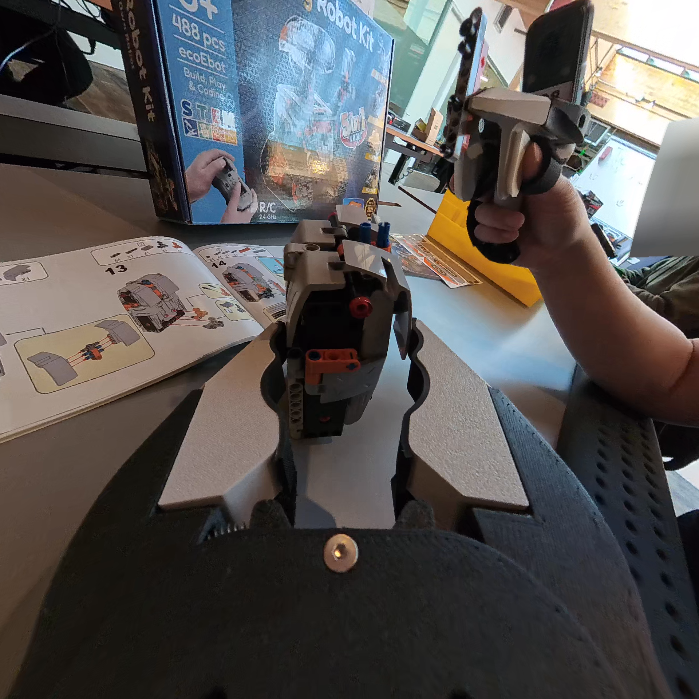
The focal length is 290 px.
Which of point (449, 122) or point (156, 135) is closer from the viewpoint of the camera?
point (449, 122)

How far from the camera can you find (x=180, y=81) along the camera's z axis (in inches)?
8.76

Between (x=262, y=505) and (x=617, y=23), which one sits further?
(x=617, y=23)

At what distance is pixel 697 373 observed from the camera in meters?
0.306

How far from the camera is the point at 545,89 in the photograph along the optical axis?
0.842 feet

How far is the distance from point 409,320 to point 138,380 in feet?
0.502

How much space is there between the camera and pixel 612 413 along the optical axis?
33.8 centimetres

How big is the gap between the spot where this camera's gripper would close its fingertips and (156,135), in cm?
23.9

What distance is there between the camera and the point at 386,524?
0.550 feet

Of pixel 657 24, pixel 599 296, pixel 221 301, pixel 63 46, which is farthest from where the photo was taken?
pixel 657 24

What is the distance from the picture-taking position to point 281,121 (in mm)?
297

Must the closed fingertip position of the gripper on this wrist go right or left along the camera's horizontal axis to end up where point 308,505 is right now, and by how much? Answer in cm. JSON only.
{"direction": "left", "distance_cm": 2.2}

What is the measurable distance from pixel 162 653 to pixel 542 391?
410 millimetres

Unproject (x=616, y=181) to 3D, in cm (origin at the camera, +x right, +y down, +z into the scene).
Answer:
(269.8, -169.6, 296.7)

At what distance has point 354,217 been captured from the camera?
0.137 metres

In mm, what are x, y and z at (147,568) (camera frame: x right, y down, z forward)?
(-36, 39, 52)

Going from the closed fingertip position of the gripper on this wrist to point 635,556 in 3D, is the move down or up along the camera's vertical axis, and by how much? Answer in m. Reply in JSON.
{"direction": "down", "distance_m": 0.155}

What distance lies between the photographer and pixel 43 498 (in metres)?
0.119

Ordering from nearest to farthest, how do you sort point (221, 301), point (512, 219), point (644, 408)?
1. point (221, 301)
2. point (512, 219)
3. point (644, 408)

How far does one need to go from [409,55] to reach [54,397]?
686.2 cm

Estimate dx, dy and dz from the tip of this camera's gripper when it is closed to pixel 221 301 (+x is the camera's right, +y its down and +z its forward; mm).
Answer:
(-95, -22, 67)

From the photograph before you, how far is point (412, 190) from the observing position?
0.994 metres

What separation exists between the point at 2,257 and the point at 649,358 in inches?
21.88

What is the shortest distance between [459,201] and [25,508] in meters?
0.684

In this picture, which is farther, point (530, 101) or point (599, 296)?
point (599, 296)

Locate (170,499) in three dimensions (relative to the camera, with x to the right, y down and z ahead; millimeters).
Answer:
(-38, 32, 62)

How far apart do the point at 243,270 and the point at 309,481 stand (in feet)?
0.636
